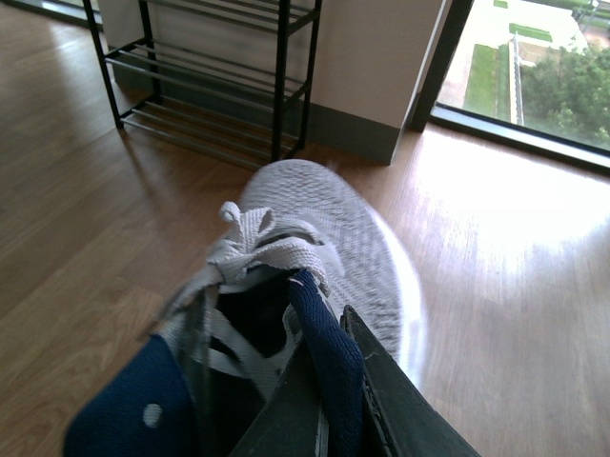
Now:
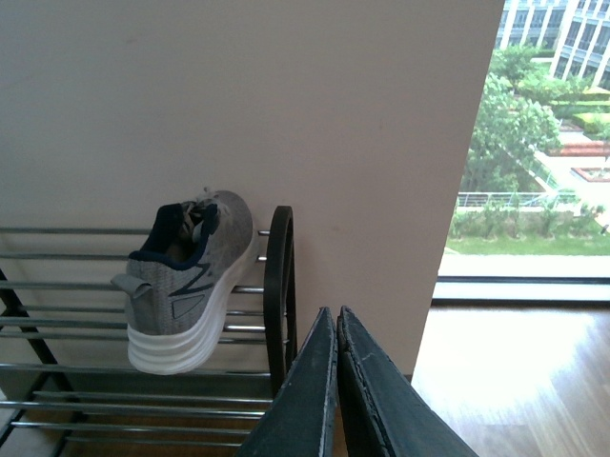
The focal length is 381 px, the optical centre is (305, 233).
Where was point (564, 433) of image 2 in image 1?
out of view
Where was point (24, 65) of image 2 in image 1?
out of view
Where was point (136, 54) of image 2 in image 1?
out of view
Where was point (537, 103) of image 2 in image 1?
out of view
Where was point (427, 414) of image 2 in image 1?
on the gripper
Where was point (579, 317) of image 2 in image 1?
out of view
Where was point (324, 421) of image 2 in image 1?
on the gripper
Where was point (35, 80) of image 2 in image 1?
out of view
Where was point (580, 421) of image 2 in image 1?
out of view
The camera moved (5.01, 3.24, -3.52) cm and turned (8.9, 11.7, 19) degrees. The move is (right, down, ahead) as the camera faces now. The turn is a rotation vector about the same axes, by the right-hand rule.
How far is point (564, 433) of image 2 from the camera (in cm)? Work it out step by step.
Same point in image 1: out of view, so can't triangulate
Estimated depth ≈ 79.9 cm
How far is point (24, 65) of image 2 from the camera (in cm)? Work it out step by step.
Same point in image 1: out of view, so can't triangulate
Estimated depth ≈ 43.7 cm
